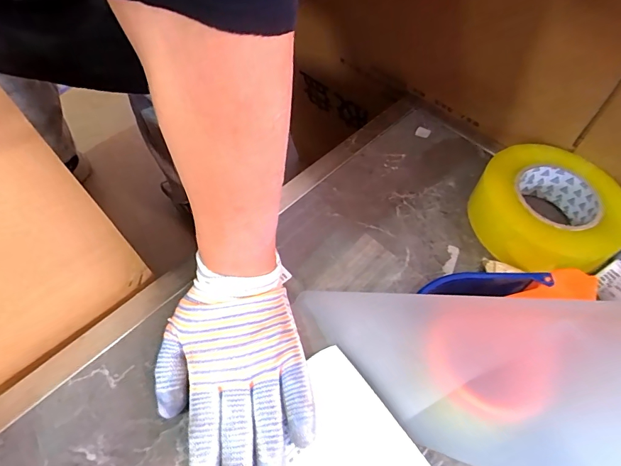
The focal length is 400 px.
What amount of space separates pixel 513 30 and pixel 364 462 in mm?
392

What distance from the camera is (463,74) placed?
1.503ft

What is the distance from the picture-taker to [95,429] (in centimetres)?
29.7

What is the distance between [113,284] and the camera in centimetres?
34.6

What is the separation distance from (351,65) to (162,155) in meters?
0.43

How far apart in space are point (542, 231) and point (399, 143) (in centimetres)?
19.7

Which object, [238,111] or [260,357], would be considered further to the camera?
[260,357]

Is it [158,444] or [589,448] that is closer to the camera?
[589,448]

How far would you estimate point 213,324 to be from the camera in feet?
0.99

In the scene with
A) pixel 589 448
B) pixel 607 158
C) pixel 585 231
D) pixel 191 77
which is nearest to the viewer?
pixel 191 77

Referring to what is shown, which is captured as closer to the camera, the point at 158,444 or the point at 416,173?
the point at 158,444

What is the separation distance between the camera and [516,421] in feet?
0.84

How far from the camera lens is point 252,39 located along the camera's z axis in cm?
17.1

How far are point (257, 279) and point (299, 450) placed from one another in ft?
0.42

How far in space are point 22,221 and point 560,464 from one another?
393 millimetres

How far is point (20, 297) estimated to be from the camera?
0.966ft

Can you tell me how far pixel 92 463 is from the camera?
0.29 meters

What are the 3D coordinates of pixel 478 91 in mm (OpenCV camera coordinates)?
(193, -161, 453)

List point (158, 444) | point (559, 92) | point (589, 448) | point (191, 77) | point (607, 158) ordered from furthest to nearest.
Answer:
1. point (607, 158)
2. point (559, 92)
3. point (158, 444)
4. point (589, 448)
5. point (191, 77)

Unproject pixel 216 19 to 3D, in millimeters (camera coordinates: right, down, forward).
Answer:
(-38, -86, 164)

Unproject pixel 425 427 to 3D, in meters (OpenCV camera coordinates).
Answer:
(0.083, 0.140, 0.286)

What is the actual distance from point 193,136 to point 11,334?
221mm

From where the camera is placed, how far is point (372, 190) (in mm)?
445
